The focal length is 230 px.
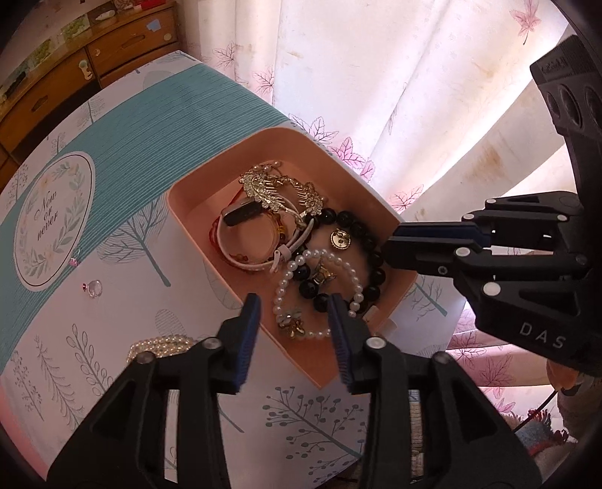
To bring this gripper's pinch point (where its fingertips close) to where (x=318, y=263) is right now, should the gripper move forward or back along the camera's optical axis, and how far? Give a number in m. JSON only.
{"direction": "forward", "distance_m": 0.055}

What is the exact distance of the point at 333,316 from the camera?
0.325ft

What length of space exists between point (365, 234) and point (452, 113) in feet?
0.550

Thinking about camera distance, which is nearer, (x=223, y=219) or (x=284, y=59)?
(x=223, y=219)

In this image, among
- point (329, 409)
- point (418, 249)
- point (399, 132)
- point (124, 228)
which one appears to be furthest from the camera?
point (399, 132)

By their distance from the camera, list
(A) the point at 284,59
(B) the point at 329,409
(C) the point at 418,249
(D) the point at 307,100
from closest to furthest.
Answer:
(C) the point at 418,249, (B) the point at 329,409, (A) the point at 284,59, (D) the point at 307,100

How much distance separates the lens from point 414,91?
0.661 feet

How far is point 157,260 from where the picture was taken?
0.586ft

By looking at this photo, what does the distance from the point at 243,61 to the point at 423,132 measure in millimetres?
423

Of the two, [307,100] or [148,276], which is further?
[307,100]

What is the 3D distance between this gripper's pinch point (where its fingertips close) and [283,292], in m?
0.047

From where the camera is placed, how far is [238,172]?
209mm

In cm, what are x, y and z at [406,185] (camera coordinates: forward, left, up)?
(30.0, -16.1, 7.4)

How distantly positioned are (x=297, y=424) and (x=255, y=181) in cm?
20.5

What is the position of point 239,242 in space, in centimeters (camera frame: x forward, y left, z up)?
(19.3, 4.6, -0.4)

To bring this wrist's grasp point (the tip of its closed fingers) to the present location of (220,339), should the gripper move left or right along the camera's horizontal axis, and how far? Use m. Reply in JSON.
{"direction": "left", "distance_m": 0.028}

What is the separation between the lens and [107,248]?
173mm

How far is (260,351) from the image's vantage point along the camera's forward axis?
165 millimetres

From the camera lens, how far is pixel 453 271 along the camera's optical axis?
3.52 inches

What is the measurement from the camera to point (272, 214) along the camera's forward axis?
19.9 cm

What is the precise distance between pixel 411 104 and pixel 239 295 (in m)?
0.275

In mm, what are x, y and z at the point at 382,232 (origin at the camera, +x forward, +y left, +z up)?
(193, -78, 4)

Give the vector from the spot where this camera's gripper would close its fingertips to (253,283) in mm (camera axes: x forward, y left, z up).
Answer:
(51, 32, -3)

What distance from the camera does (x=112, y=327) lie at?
0.488 ft

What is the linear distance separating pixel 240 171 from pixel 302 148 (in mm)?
63

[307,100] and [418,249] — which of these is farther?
[307,100]

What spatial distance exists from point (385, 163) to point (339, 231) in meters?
0.158
